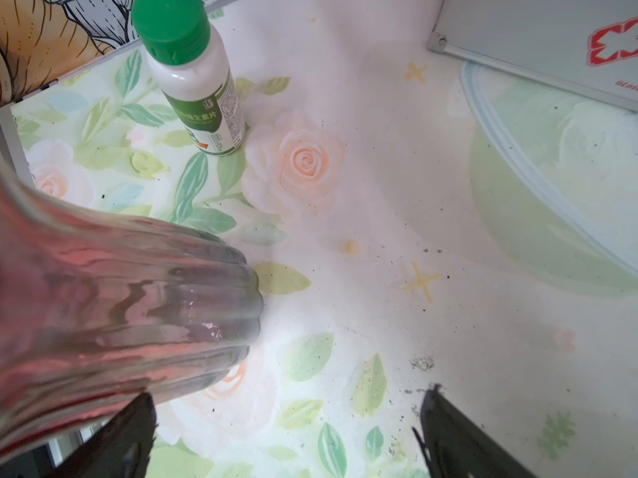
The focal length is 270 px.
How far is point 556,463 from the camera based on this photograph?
21.6 centimetres

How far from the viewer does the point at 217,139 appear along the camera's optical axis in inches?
8.39

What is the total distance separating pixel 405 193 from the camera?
24.6 cm

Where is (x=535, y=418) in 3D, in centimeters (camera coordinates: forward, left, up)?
(22.0, -16.2, -12.8)

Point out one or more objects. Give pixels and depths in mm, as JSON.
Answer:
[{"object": "green cap", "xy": [173, 30], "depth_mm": 145}]

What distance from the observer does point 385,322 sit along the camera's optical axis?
22.3 centimetres

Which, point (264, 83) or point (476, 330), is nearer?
point (476, 330)

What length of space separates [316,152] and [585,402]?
0.28m

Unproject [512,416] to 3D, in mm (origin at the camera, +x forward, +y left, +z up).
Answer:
(219, -145, -127)

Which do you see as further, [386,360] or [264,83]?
[264,83]

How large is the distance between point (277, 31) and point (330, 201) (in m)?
0.17

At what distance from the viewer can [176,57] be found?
153 millimetres

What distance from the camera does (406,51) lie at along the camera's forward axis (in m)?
0.27

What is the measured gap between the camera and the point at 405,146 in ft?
0.83

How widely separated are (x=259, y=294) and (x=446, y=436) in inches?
6.05

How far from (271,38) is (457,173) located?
0.21 m

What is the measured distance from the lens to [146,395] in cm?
8.3
